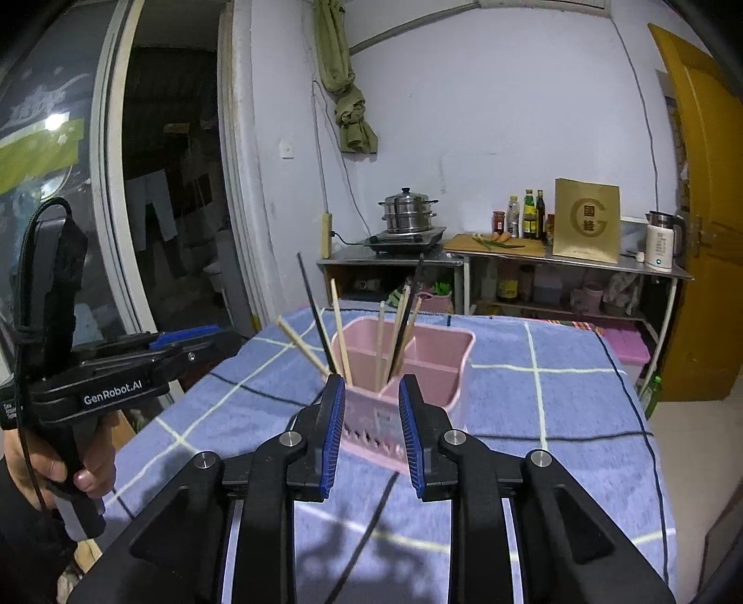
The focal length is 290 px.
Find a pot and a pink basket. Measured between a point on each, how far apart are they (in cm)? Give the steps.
Pot: pixel (408, 213), depth ≈ 131.1 cm
Pink basket: pixel (437, 353), depth ≈ 31.4 cm
Gap across the image ≈ 53.4 cm
Depth gap = 131.1 − 31.4 = 99.7 cm
Total distance = √(gap across the image² + depth gap²) = √(53.4² + 99.7²) = 113.1 cm
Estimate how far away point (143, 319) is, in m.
0.79
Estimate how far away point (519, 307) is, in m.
1.41
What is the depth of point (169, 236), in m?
2.11
